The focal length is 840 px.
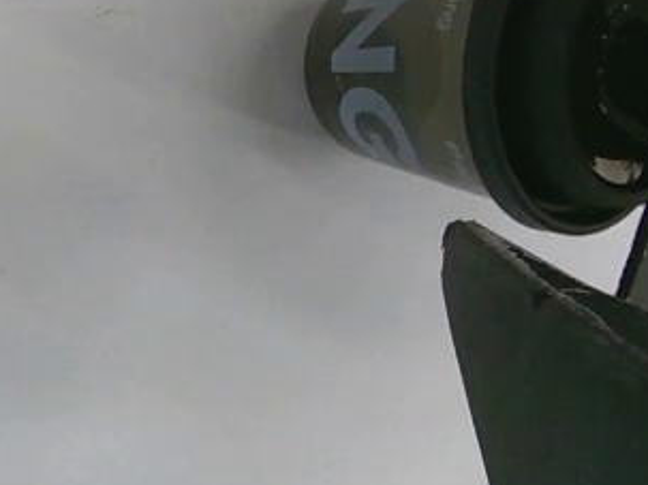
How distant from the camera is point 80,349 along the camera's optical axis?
265 millimetres

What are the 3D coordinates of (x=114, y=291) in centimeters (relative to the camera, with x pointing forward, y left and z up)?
(27.0, 6.9, -1.6)

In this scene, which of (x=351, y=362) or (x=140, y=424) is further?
(x=351, y=362)

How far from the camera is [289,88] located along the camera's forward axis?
297 mm

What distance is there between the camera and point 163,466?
11.19 inches

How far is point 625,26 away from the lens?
215 mm

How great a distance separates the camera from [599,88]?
21.6 cm

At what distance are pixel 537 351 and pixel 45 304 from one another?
0.18 meters

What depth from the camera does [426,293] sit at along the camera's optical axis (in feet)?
1.10

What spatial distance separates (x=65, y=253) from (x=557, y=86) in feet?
0.50

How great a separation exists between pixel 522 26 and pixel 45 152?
0.476 feet

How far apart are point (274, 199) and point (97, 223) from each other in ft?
0.21

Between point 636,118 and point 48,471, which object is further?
point 48,471

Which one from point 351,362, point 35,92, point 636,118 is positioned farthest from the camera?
point 351,362

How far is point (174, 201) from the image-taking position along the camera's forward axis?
0.912ft

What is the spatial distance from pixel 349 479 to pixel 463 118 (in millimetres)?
160

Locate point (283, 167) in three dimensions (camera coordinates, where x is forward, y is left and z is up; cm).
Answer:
(29.9, 1.5, 2.7)

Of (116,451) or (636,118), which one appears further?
(116,451)

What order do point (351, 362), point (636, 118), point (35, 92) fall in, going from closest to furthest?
point (636, 118) < point (35, 92) < point (351, 362)

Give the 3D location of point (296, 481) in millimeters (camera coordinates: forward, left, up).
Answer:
(312, 11, -85)

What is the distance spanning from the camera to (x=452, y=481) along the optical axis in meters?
0.35

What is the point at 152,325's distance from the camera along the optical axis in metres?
0.28

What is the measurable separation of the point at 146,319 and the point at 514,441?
0.17 m
